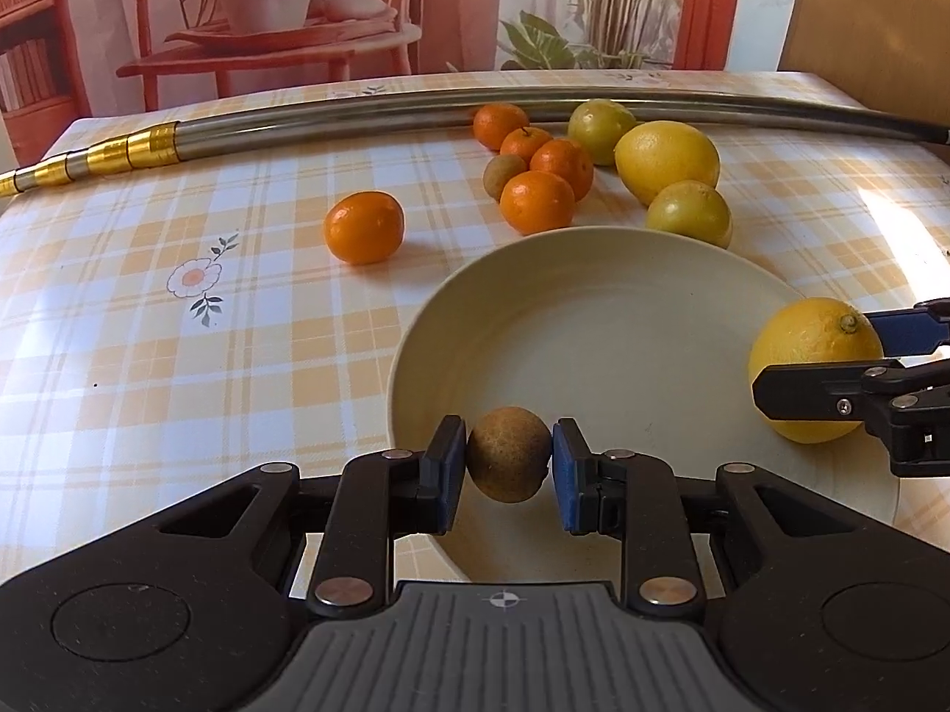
1. To tow the lone orange at (364, 227) farther from the small brown fruit at (507, 453), which way should the robot drag it, left or right?
left
2. Zoomed in at the bottom of this image and scrolling up, which of the small brown fruit at (507, 453) or the lone orange at (364, 227) comes into view first?
the small brown fruit
